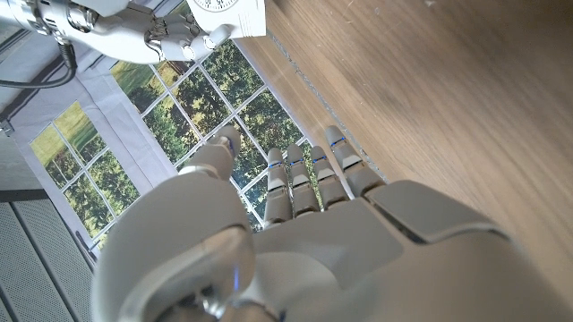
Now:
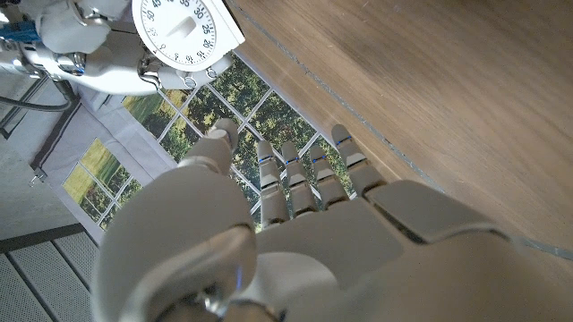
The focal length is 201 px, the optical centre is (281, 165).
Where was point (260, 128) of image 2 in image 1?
[249, 122]
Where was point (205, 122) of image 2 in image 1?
[193, 105]
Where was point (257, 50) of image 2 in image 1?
[257, 46]
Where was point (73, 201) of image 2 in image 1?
[39, 163]
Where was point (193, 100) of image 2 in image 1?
[185, 82]
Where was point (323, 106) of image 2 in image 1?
[311, 110]
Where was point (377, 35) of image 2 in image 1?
[359, 38]
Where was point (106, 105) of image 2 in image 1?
[93, 69]
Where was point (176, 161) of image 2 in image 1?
[158, 141]
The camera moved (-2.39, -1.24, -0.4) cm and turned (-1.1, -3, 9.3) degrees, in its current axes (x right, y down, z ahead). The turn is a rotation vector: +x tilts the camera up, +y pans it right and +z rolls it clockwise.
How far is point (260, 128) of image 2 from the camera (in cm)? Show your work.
Match in image 1: (249, 122)
Lens distortion: small
Without the rotation = (249, 122) rotated by (1.1, 3, -9.3) degrees = (253, 123)
Shift in x = 253 - 260 = -7 px, too small to triangulate
Estimated depth ~ 64.8 cm
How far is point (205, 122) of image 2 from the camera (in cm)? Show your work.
Match in image 1: (193, 105)
Lens distortion: small
Without the rotation = (193, 105) rotated by (1.1, 3, -9.3) degrees = (196, 116)
Shift in x = 196 - 205 = -9 px, too small to triangulate
Estimated depth ~ 67.6 cm
